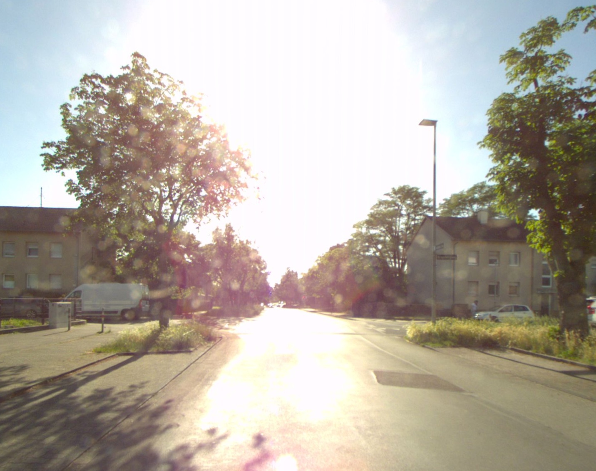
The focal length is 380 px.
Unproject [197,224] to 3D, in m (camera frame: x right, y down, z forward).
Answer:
(-3.86, -0.37, 14.42)

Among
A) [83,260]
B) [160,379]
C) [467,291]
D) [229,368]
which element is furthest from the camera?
[467,291]

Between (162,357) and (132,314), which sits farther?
(132,314)

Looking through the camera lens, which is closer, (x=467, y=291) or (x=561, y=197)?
(x=561, y=197)

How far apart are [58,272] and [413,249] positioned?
35742mm

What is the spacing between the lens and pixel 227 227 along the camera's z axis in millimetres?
36951

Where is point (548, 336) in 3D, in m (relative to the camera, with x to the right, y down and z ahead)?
(7.20, 2.97, 11.15)

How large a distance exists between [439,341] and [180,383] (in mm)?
9325

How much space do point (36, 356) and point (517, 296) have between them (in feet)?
125

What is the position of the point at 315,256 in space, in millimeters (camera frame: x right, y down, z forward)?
(3037, 4371, 73012)

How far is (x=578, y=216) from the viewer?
993 centimetres

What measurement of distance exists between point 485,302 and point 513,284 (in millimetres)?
3308

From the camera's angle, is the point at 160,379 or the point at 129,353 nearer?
the point at 160,379

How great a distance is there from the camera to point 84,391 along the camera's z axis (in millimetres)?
6074

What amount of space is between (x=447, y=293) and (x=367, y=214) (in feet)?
53.9

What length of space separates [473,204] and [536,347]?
4699 centimetres

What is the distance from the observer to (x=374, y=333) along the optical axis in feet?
59.5

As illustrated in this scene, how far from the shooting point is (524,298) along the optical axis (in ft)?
118

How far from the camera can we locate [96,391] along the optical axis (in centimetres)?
609

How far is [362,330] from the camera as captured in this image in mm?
19145

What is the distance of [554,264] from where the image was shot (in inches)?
442

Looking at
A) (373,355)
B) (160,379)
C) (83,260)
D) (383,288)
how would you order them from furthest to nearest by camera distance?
(383,288), (83,260), (373,355), (160,379)

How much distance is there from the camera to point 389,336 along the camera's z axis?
16.8 meters
